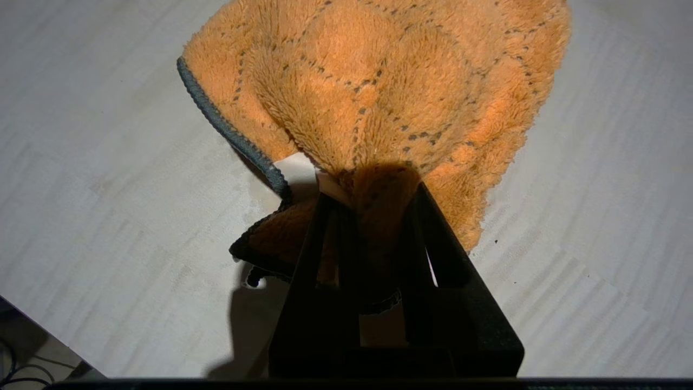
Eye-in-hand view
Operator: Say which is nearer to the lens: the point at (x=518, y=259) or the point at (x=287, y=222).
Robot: the point at (x=287, y=222)
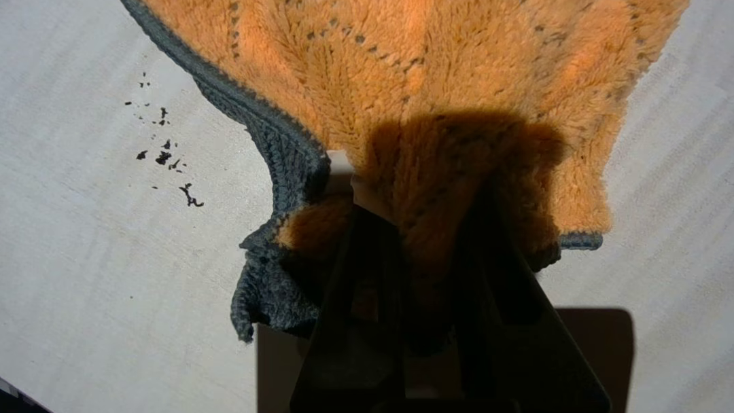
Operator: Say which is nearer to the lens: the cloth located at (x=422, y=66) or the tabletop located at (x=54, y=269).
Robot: the cloth
